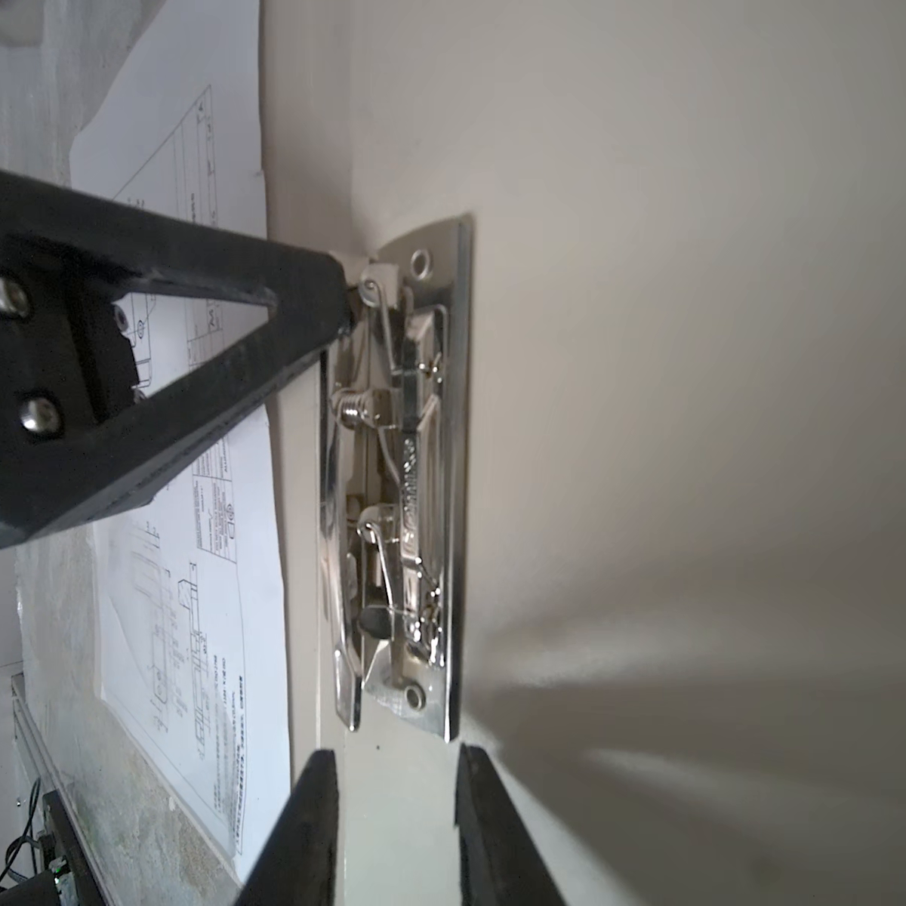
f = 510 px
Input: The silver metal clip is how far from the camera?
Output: approximately 4.5 inches
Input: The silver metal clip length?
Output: approximately 4.1 inches
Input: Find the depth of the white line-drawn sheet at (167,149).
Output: approximately 7.7 inches
